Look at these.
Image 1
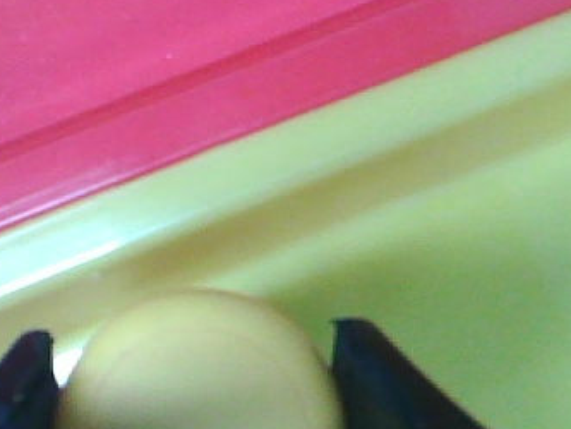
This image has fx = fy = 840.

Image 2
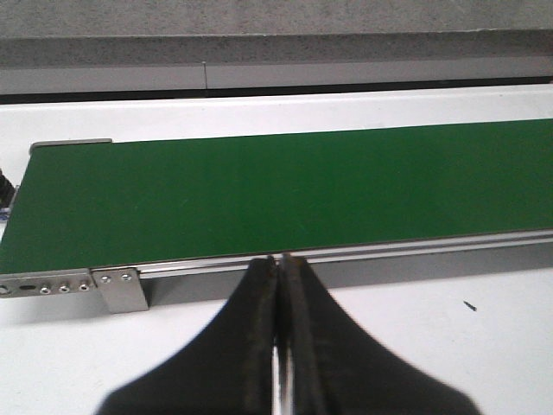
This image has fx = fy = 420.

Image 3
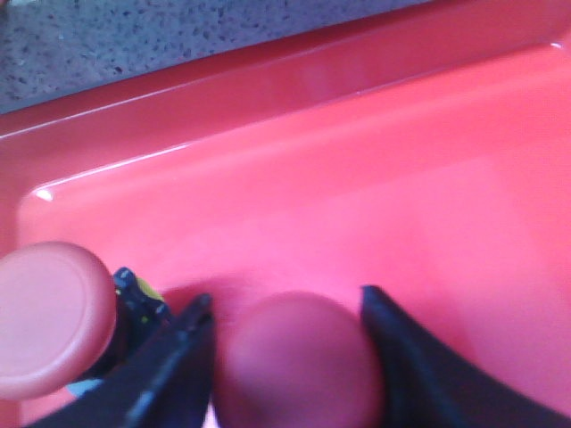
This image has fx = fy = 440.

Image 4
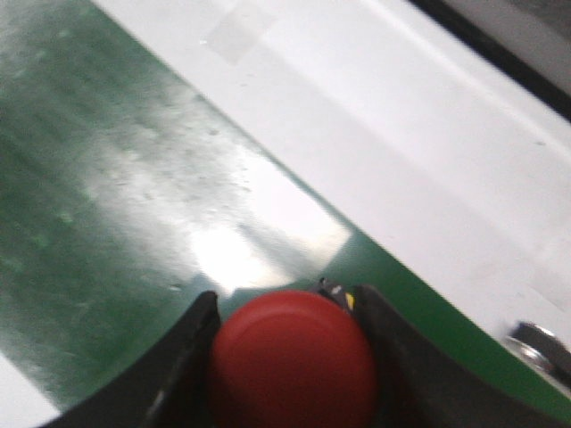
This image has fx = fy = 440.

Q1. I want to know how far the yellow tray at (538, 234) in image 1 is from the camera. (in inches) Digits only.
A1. 7.9

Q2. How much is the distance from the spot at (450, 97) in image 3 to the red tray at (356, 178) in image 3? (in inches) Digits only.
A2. 2.6

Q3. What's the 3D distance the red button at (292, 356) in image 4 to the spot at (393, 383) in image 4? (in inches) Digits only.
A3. 0.8

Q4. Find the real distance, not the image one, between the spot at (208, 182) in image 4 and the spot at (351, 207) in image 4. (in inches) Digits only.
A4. 4.3

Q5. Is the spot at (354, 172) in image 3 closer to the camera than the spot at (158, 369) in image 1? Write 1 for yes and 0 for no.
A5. 0

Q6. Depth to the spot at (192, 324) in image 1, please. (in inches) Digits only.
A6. 4.2

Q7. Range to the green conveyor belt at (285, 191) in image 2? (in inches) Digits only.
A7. 15.7

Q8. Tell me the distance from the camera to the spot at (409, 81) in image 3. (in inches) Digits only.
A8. 8.9

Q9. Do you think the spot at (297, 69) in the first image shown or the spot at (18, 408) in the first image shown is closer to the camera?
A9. spot at (18, 408) in the first image shown

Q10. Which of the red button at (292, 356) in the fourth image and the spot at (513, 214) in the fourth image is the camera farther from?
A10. spot at (513, 214) in the fourth image

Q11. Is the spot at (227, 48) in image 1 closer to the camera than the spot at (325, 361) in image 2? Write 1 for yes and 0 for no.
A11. 0

